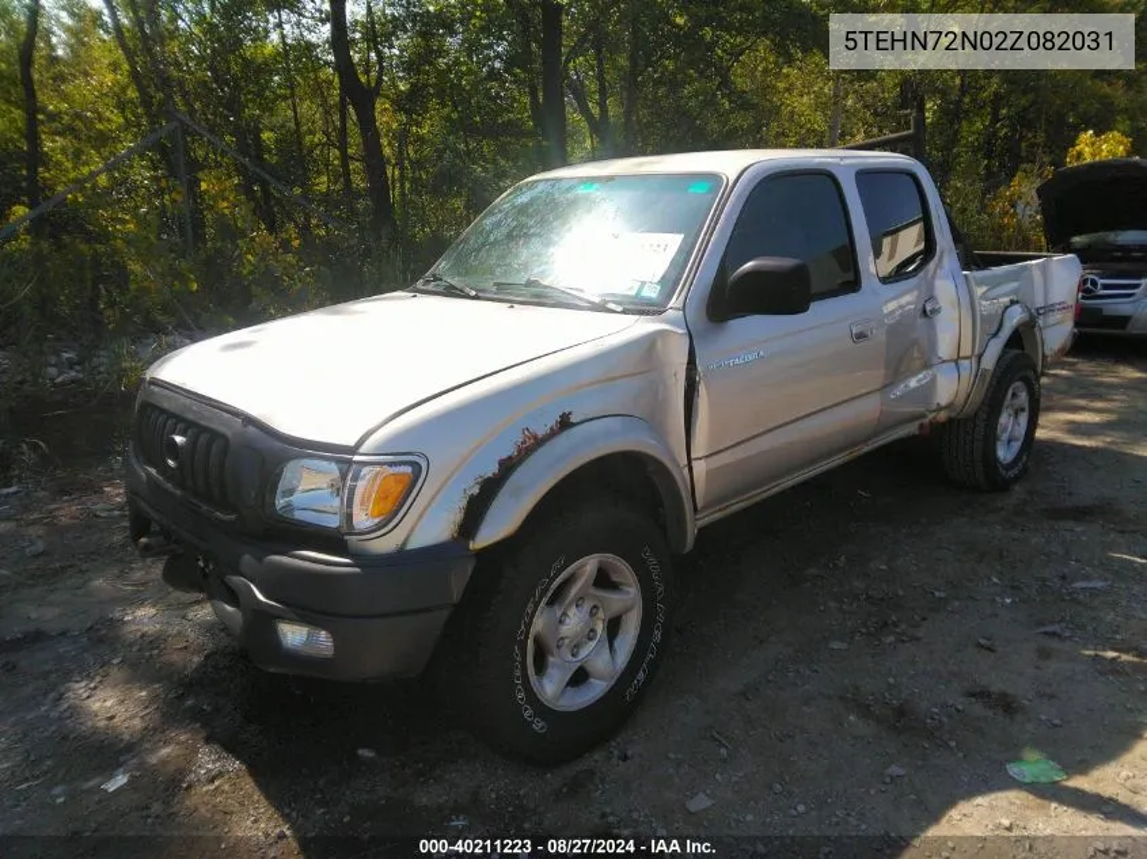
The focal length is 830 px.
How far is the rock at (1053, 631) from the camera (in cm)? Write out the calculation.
Edges: (1036, 629), (1069, 634)
Physical size ~ 13.7 cm
Size in pixels = sqrt((1069 - 1036)**2 + (634 - 629)**2) = 33 px
Distance = focal length * physical size / size in pixels = 830 * 13.7 / 33 = 344.6 cm
